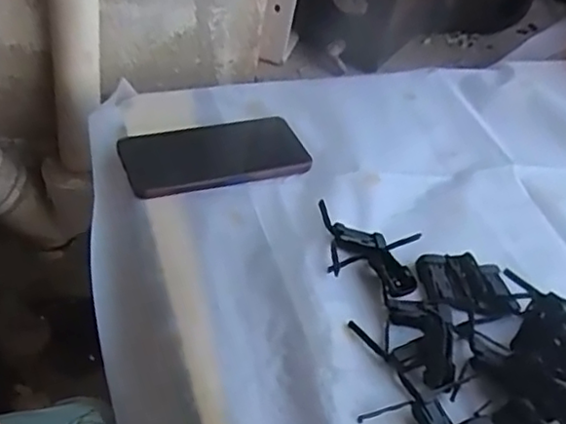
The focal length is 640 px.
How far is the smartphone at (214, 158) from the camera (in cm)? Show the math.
Edges: (125, 172), (302, 143)
Real size across the line of sight ≈ 16.5 cm
Size in the image = sqrt((302 - 125)^2 + (172 - 143)^2) = 179 px
Depth = focal length * real size / size in the image = 640 * 16.5 / 179 = 59.0 cm
